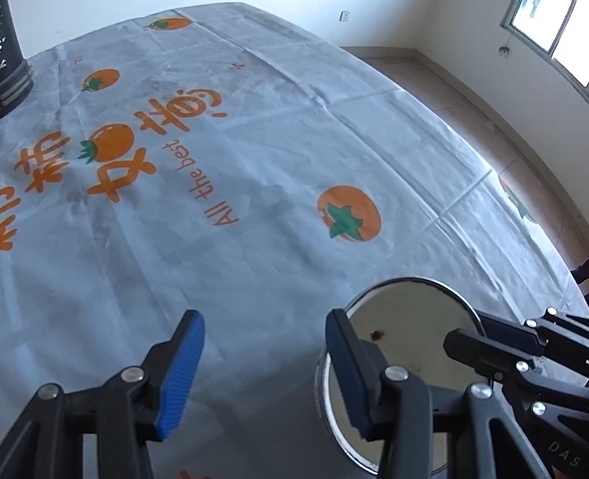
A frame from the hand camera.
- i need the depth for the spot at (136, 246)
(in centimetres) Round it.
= 18
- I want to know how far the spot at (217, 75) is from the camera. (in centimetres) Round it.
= 31
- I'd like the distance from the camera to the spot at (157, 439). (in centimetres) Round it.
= 6
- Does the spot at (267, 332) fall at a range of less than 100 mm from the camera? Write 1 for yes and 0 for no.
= 0
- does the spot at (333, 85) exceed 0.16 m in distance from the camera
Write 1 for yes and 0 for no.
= 1
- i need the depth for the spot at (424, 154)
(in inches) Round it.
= 12
